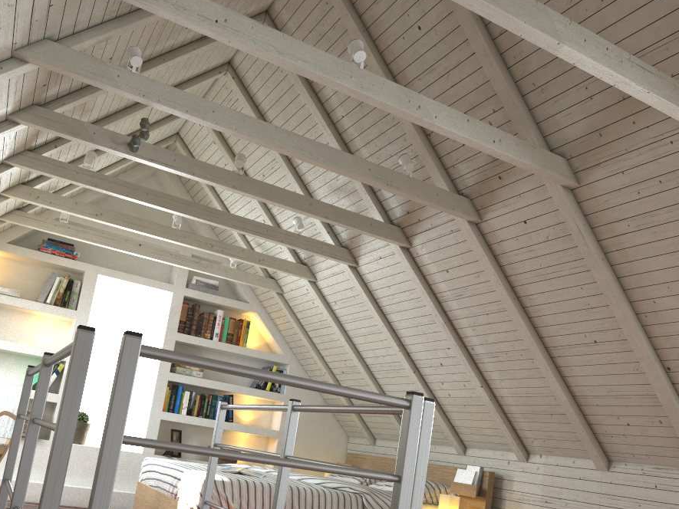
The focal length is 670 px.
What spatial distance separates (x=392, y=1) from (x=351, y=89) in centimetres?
90

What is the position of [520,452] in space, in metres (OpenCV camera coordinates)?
(1.11, 1.21, 4.03)

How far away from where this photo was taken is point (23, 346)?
4904 mm

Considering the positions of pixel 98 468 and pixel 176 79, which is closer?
pixel 98 468

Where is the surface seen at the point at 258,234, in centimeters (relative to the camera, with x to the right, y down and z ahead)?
(-49, -12, 409)

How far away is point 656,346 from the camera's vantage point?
2.93m

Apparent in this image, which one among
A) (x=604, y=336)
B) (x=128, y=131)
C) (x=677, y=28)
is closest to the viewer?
(x=677, y=28)

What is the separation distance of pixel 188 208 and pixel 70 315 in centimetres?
184

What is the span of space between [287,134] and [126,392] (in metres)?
1.87

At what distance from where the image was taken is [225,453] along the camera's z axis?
4.21ft

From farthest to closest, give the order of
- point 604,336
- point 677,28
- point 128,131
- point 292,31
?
point 128,131 > point 292,31 > point 604,336 > point 677,28

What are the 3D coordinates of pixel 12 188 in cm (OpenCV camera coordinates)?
(-194, -39, 405)

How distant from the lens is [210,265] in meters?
5.16

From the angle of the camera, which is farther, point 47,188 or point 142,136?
point 47,188

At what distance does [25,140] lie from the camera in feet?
11.2

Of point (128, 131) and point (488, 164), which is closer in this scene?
point (488, 164)

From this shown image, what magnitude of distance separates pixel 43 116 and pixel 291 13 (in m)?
1.35

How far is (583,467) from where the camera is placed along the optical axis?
3662 millimetres

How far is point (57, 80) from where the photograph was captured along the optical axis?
2.95 metres

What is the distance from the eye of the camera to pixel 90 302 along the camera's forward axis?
5.20m

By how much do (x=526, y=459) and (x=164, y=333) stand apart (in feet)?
9.83

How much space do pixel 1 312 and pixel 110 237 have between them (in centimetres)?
111

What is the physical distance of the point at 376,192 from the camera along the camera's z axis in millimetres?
3853
